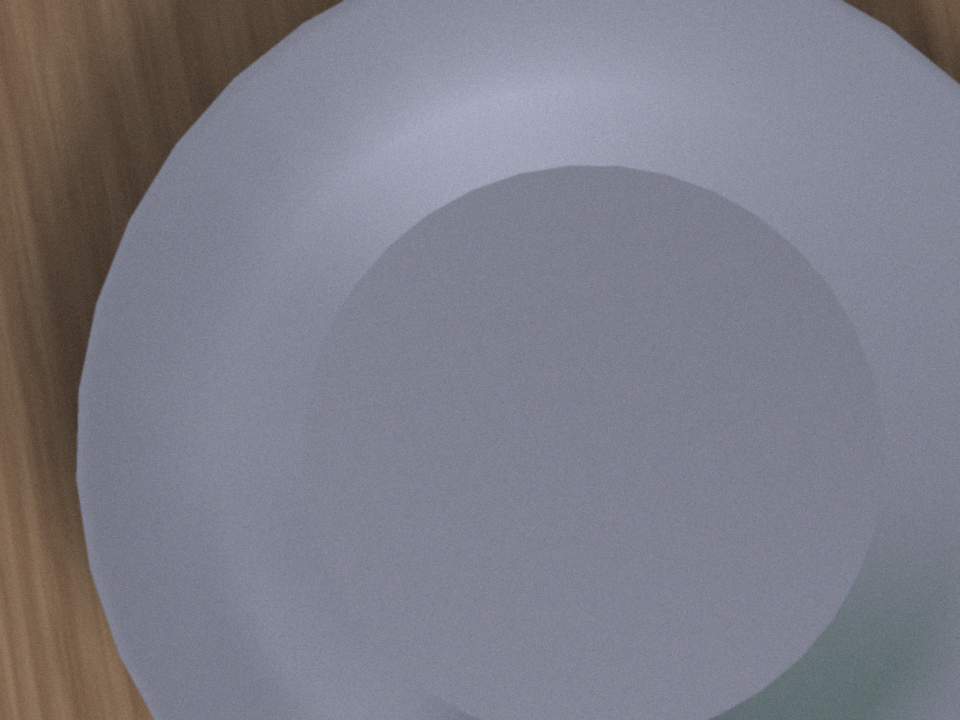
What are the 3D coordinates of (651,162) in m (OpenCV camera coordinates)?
(0.040, -0.046, 0.795)

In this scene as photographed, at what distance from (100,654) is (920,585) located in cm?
18.9

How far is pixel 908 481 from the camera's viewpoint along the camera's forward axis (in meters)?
0.782

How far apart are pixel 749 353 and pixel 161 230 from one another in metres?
0.139

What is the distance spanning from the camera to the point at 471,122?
79.3cm

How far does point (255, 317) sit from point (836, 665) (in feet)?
0.510

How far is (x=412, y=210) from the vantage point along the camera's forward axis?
793mm

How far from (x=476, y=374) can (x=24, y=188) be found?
0.379 feet

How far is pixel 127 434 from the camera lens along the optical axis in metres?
0.770

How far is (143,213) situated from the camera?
775 millimetres

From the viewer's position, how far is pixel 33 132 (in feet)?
2.629

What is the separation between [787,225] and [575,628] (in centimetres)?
10.6

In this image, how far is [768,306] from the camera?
2.594 feet

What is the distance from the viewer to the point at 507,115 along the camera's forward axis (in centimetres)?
79.3

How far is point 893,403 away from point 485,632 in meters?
0.108

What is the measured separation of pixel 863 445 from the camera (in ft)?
2.576

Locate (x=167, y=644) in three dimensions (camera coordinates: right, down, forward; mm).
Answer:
(-70, 64, 762)

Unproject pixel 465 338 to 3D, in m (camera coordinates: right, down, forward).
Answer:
(-0.003, -0.005, 0.789)
